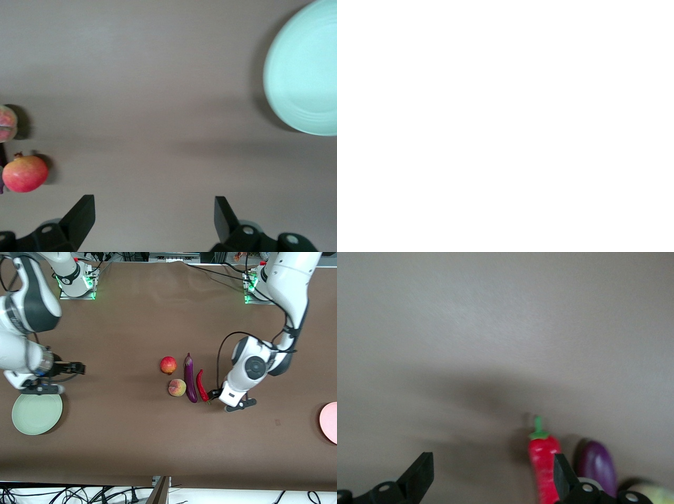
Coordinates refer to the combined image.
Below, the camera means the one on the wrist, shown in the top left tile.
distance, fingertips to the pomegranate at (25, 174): 38cm
